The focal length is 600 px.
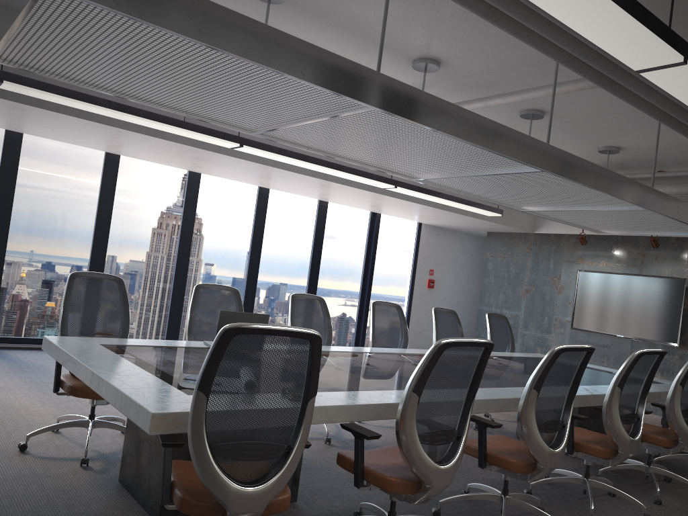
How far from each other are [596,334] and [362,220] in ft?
13.8

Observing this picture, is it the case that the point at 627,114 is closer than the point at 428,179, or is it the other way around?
the point at 428,179

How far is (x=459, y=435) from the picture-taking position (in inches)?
116

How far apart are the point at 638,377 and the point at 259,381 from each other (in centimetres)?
299

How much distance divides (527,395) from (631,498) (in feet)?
4.81

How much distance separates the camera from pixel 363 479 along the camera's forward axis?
2.88 metres

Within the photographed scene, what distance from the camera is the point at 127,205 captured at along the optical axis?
7.93 metres

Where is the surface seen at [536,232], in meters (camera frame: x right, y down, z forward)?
(3.32, -0.45, 10.27)

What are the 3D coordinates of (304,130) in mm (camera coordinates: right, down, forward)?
(-266, -862, 4033)

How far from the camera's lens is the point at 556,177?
14.7ft

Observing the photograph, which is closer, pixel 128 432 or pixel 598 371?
pixel 128 432

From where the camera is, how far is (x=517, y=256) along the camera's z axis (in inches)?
414

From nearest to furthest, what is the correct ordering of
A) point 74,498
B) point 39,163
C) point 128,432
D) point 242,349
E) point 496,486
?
1. point 242,349
2. point 74,498
3. point 128,432
4. point 496,486
5. point 39,163

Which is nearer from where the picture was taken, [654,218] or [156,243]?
[654,218]

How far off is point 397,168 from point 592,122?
108 inches

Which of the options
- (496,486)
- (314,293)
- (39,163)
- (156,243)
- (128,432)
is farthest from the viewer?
(314,293)

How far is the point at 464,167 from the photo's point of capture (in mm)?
4556

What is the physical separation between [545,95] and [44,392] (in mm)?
5096

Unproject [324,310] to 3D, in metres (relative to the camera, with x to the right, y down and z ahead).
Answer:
(-0.19, 0.49, 5.58)

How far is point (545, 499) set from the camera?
4182 mm

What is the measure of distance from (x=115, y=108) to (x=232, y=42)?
259cm

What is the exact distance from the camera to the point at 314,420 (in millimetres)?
2786

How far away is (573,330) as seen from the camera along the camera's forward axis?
9526 millimetres
